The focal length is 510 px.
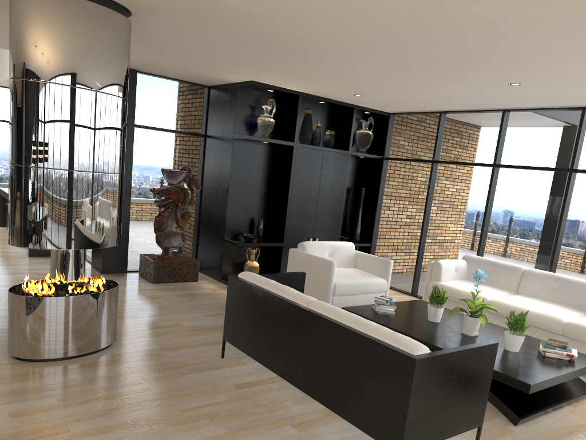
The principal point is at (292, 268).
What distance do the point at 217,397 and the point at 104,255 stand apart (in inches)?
156

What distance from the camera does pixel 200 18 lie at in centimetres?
390

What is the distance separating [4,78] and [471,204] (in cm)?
885

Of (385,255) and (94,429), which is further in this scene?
(385,255)

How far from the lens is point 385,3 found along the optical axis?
312 cm

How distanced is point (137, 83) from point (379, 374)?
219 inches

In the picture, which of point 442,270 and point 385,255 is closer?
point 442,270

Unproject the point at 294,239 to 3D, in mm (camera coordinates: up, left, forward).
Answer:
(420, -21, 7398)

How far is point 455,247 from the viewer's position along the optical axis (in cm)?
717

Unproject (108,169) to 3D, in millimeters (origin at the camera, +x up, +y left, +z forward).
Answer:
(770, 1442, 3948)

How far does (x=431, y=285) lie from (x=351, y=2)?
3.93 metres

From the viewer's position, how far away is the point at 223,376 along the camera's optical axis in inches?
159

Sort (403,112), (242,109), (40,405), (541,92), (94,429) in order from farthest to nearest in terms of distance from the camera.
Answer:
(403,112), (242,109), (541,92), (40,405), (94,429)

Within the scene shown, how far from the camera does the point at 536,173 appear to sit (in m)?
6.22

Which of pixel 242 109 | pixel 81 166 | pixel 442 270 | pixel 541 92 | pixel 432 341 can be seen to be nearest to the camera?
pixel 81 166

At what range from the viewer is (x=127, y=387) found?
3670mm

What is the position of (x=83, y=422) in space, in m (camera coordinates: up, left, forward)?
(-0.95, 1.30, 3.13)

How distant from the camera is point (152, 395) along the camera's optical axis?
11.8 ft

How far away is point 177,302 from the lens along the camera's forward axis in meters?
5.98

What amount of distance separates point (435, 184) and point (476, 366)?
4.77m

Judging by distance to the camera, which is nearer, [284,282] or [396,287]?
[284,282]

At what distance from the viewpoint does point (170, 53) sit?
17.6ft

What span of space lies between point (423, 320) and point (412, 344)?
2.30 meters
